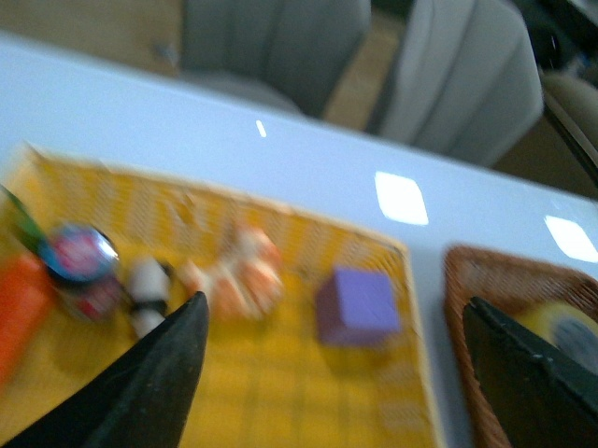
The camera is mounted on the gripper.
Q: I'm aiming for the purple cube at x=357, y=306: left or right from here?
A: In this image, the purple cube at x=357, y=306 sits on the gripper's right.
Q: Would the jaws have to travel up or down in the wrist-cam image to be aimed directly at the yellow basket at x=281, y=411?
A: In the camera picture, the vertical way to aim at the yellow basket at x=281, y=411 is down.
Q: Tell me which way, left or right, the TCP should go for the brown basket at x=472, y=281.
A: To center on the brown basket at x=472, y=281, the arm must translate right.
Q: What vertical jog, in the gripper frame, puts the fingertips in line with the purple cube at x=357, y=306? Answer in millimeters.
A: In the gripper's own frame, the vertical correction needed to align with the purple cube at x=357, y=306 is 160 millimetres down.
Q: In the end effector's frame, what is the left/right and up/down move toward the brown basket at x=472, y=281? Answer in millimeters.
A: The sideways and vertical offset from the gripper's axis to the brown basket at x=472, y=281 is 207 millimetres to the right and 216 millimetres down.
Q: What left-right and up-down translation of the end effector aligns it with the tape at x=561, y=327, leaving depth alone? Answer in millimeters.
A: For a straight-on approach to the tape at x=561, y=327, shift the end effector 271 millimetres to the right and 217 millimetres down.
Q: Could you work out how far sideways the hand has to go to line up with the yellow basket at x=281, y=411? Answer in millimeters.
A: Compared with the fingertips, the yellow basket at x=281, y=411 sits off to the side by 23 millimetres to the left.
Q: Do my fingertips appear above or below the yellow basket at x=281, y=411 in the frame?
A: The fingertips appear above the yellow basket at x=281, y=411 in the frame.
